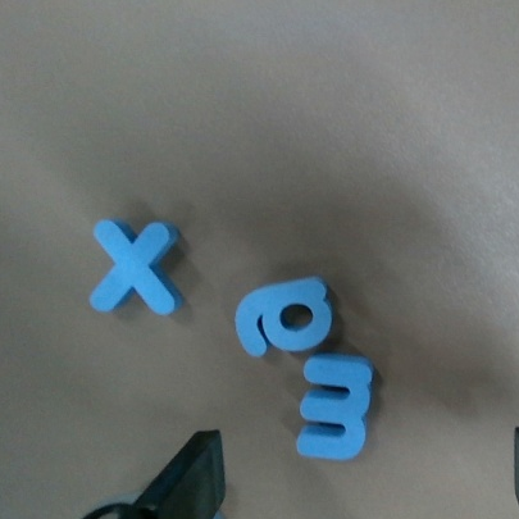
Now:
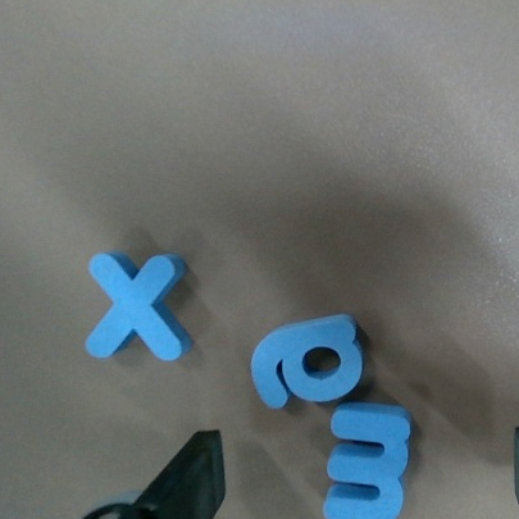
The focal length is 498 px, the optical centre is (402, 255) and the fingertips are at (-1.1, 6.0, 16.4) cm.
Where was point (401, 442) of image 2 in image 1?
[364, 386]
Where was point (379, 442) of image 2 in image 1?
[346, 387]
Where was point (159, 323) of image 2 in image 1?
[155, 282]
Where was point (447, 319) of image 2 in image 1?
[405, 283]
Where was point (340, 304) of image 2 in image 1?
[313, 267]
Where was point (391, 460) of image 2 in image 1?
[355, 402]
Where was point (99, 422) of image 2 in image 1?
[100, 370]
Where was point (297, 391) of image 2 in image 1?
[275, 342]
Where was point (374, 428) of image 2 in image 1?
[341, 375]
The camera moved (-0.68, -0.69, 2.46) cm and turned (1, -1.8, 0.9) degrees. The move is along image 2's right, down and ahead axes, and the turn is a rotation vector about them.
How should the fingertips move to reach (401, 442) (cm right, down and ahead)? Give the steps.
Same point in image 1: (364, 386)
Lens distortion: small
Without the rotation = (364, 386) rotated by (-1, 1.8, -0.9) degrees = (382, 396)
Disparity in y = 396 - 442 = -46 px
Pixels from centre = 396 - 255 = 141 px
Depth = (focal length * move down - pixels from centre * move ahead) / disparity = (498 * (-0.69) - 141 * 2.46) / (-46) = (-343.62 - 346.86) / (-46) = -690.48 / (-46) = 15.0 cm
Right of the camera = (x - centre x) * depth / focal length = (401 - 402) * 15.0 / 498 = 0.0 cm
Down from the camera = (y - centre y) * depth / focal length = (442 - 255) * 15.0 / 498 = 5.6 cm
From the fingertips = (right, down, depth) - fingertips = (0.0, 5.6, 15.0) - (-1.1, 6.0, 16.4) = (1.1, -0.4, -1.4) cm
Would closing now pinch that exact spot? yes
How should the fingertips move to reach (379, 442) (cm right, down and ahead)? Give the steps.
Same point in image 1: (346, 387)
Lens distortion: small
Without the rotation = (346, 387) rotated by (-1, 1.8, -0.9) degrees = (364, 397)
Disparity in y = 397 - 442 = -45 px
Pixels from centre = 397 - 255 = 142 px
Depth = (focal length * move down - pixels from centre * move ahead) / disparity = (498 * (-0.69) - 142 * 2.46) / (-45) = (-343.62 - 349.32) / (-45) = -692.94 / (-45) = 15.4 cm
Right of the camera = (x - centre x) * depth / focal length = (379 - 402) * 15.4 / 498 = -0.7 cm
Down from the camera = (y - centre y) * depth / focal length = (442 - 255) * 15.4 / 498 = 5.8 cm
From the fingertips = (right, down, depth) - fingertips = (-0.7, 5.8, 15.4) - (-1.1, 6.0, 16.4) = (0.4, -0.2, -1.0) cm
Would closing now pinch that exact spot? yes
